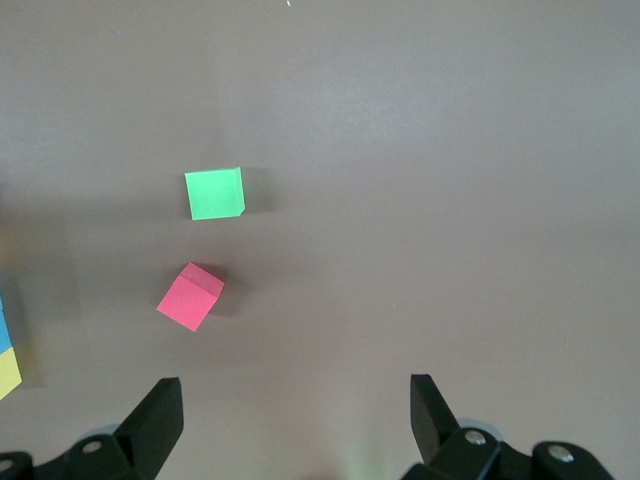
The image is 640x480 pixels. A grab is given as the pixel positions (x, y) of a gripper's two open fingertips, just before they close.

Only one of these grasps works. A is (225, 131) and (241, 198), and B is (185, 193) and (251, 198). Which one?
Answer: B

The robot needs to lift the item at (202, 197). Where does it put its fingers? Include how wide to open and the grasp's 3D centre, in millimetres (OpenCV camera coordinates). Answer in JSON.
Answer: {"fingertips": [[211, 222], [226, 161]], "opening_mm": 85, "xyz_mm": [-139, -66, 518]}

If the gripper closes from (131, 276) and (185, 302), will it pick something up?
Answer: No

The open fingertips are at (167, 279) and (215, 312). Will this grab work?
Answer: Yes

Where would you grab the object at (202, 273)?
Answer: [[167, 280], [217, 309]]

